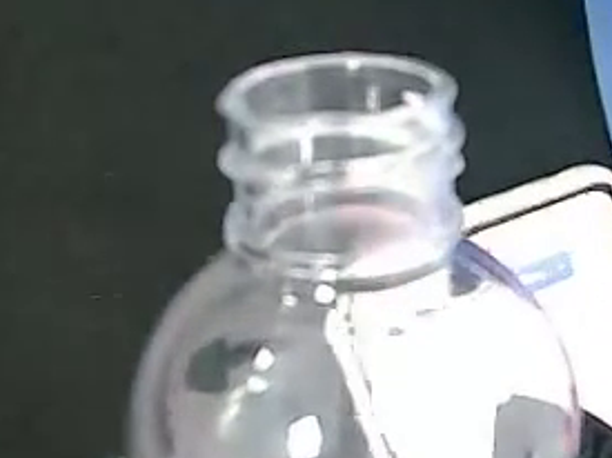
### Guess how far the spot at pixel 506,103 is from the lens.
22.6 centimetres.

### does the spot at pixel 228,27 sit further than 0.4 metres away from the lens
No.

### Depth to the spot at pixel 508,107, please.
22.7 centimetres.

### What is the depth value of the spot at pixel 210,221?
21.3 centimetres.

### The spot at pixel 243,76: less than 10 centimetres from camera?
No.

